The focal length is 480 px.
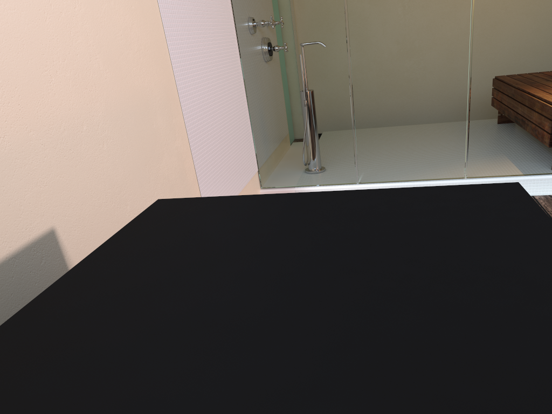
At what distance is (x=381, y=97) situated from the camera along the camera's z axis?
2.93 metres

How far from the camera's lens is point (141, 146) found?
1.73 metres

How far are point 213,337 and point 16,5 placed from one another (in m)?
1.05

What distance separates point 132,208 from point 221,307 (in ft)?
3.59

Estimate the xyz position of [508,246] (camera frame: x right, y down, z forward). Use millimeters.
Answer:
(349, 30, 719)

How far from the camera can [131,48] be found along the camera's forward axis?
1703mm

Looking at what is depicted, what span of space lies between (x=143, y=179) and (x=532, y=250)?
1356 millimetres

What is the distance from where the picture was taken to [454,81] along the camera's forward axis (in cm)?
282

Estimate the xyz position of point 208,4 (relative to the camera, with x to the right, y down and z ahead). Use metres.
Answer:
(-0.35, -1.16, 2.51)

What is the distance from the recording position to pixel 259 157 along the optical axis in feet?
10.6

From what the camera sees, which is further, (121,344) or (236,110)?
(236,110)

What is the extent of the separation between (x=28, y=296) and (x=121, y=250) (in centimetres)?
44

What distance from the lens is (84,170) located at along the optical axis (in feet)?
4.56

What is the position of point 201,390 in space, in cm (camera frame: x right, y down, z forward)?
(-8, 17, 51)

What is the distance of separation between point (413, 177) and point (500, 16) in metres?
1.02

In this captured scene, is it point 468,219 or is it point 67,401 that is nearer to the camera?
point 67,401

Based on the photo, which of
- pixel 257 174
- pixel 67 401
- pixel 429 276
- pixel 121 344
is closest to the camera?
pixel 67 401

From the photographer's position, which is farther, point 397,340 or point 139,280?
point 139,280

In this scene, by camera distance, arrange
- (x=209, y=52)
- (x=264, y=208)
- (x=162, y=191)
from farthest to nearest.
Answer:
(x=209, y=52) > (x=162, y=191) > (x=264, y=208)

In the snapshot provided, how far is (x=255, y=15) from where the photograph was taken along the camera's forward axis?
9.46 ft

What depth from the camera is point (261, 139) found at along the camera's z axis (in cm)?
319

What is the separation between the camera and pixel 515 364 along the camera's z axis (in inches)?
19.0

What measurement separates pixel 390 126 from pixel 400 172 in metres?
0.31
